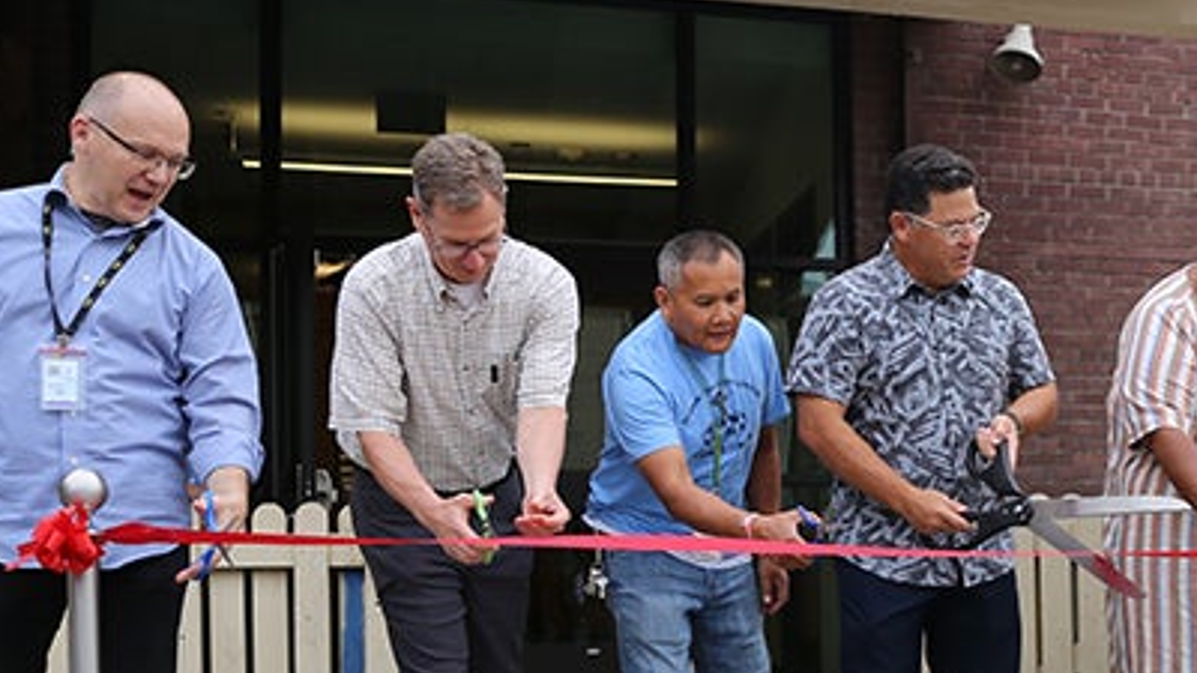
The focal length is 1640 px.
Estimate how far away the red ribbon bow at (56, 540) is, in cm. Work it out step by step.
Endpoints: (19, 551), (104, 551)
Real size: about 15.6 cm
Apparent size = 104 - 19 = 85 px
Distance from the camera = focal length * real size / apparent size = 1640 * 15.6 / 85 = 301.0 cm
